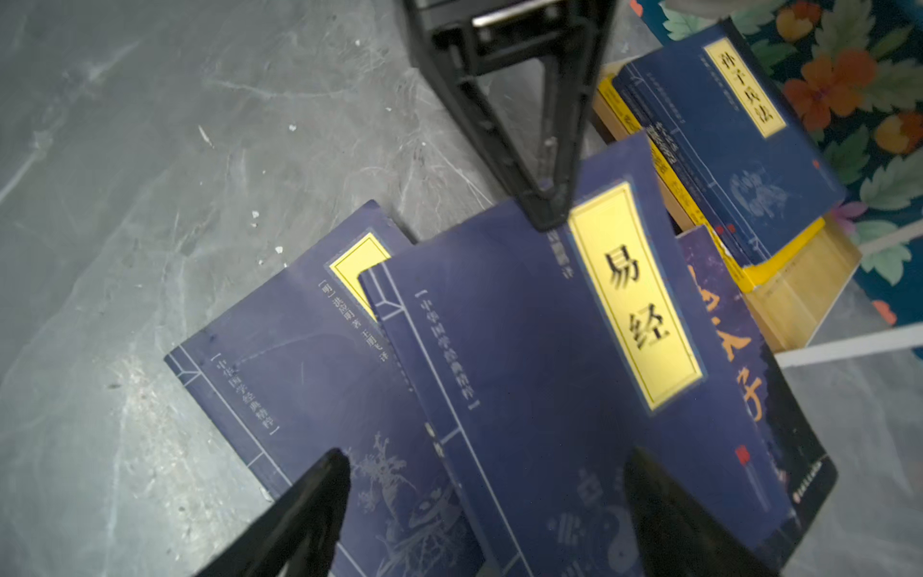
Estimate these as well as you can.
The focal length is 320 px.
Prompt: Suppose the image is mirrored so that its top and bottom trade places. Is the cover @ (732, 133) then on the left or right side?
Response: Right.

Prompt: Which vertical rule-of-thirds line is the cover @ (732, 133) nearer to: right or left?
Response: Right.

